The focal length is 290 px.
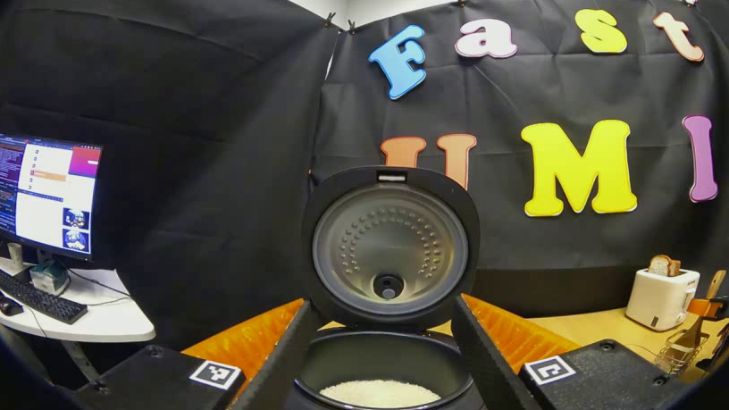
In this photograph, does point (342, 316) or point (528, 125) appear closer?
point (342, 316)

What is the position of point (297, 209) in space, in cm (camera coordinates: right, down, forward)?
(-24.7, 2.1, 103.3)

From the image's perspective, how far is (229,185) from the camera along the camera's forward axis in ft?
2.761

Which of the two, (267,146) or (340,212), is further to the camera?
(267,146)

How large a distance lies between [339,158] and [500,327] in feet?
3.179

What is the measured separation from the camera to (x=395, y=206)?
0.321 m

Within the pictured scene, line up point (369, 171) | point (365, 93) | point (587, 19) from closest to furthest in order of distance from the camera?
point (369, 171) → point (587, 19) → point (365, 93)

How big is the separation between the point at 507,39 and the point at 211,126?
1031 millimetres

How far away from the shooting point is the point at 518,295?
66.5 centimetres

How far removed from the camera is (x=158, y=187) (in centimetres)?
66.9

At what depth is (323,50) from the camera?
1.074 metres

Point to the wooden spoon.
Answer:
(716, 285)

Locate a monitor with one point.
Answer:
[43, 193]

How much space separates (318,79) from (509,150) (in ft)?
2.716

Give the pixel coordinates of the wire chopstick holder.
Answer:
[678, 351]

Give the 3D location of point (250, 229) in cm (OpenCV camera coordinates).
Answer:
(-38.4, 9.7, 90.1)

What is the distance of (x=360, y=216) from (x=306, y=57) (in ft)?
3.278

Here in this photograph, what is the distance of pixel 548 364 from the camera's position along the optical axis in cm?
6.3

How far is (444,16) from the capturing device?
33.74 inches

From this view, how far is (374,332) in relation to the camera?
1.108 ft
